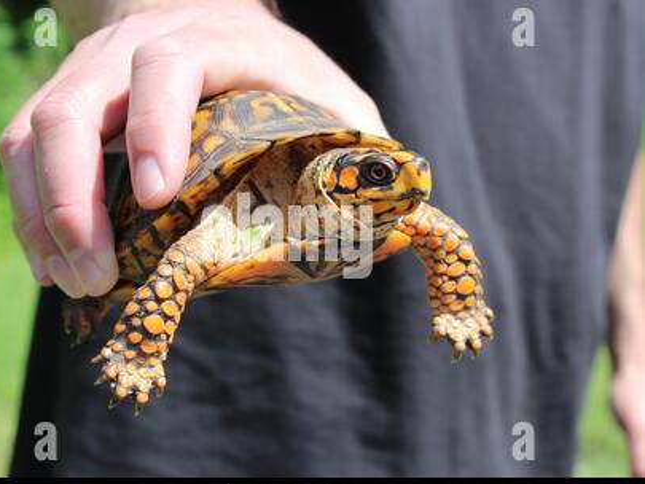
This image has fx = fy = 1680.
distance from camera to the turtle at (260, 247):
22 inches
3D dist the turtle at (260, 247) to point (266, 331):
9 inches
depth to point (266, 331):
31 inches
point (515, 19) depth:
31 inches
